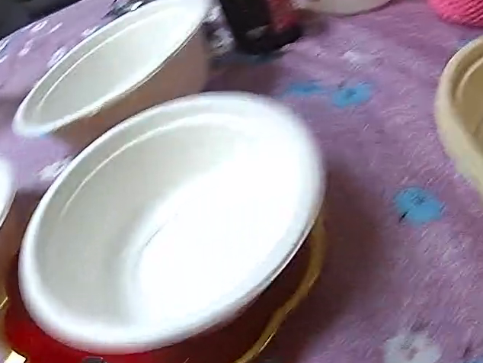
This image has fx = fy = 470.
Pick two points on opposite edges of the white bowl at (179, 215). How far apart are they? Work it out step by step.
Real size ≈ 13.3 cm
Edges: (46, 331), (295, 115)
Apparent size = √((295 − 46)² + (331 − 115)²) = 330 px
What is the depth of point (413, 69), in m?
0.247
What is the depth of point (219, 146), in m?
0.218
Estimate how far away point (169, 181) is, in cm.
23.6
